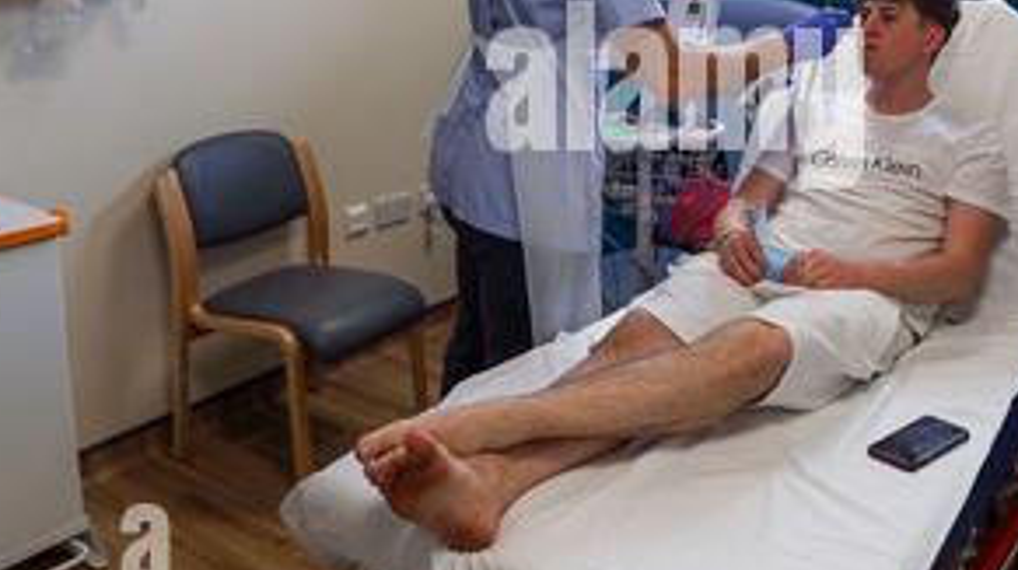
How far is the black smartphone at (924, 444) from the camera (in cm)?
160.2
